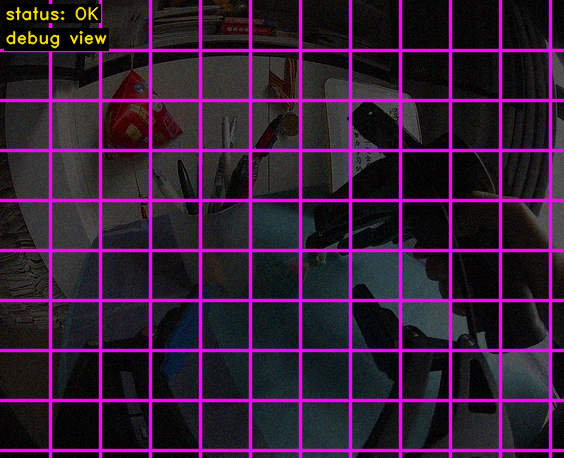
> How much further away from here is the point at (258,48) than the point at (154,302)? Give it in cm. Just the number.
23.5
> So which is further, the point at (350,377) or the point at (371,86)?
point at (371,86)
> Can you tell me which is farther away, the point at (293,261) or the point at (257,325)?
point at (293,261)
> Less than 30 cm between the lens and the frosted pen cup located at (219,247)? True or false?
true
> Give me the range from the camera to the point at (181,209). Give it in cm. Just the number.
17.4
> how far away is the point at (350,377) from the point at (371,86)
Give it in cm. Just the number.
41.3
